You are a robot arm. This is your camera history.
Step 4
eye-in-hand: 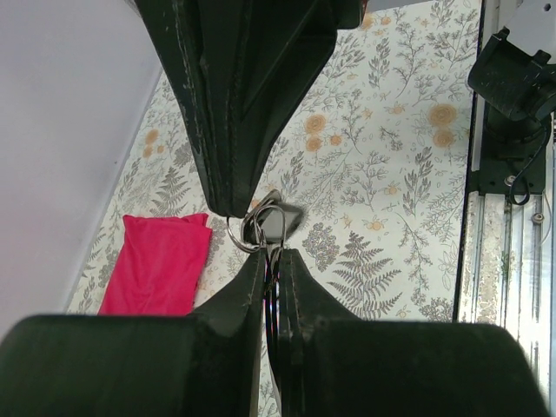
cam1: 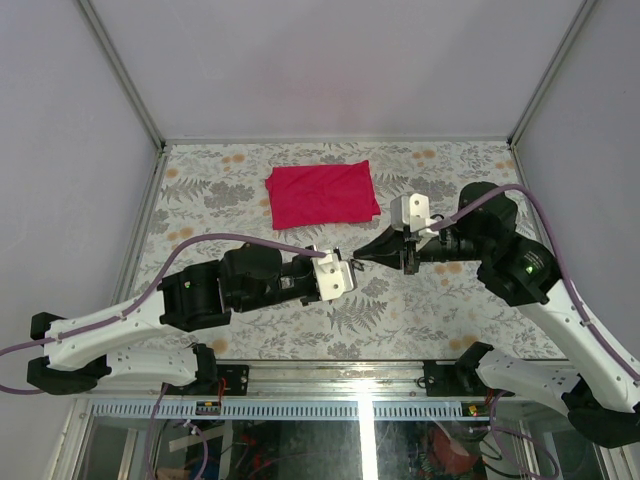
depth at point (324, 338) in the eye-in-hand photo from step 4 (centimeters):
3
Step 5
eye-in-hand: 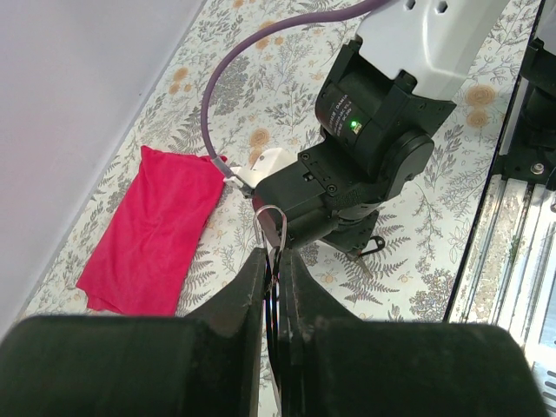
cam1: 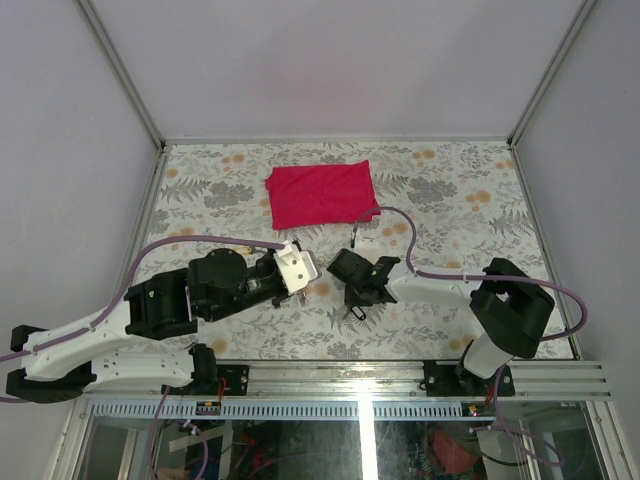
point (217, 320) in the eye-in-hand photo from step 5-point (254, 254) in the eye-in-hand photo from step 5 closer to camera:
point (217, 320) in the eye-in-hand photo from step 5
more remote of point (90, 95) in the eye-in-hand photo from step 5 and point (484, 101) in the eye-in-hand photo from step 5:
point (90, 95) in the eye-in-hand photo from step 5
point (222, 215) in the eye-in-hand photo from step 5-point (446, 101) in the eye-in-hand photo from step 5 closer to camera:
point (446, 101) in the eye-in-hand photo from step 5
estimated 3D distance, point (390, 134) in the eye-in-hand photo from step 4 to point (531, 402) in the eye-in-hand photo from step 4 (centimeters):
54
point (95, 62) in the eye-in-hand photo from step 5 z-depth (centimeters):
69
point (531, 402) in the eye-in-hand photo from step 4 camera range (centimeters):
3
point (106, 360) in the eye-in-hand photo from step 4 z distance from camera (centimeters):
3
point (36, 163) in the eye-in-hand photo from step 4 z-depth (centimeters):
65
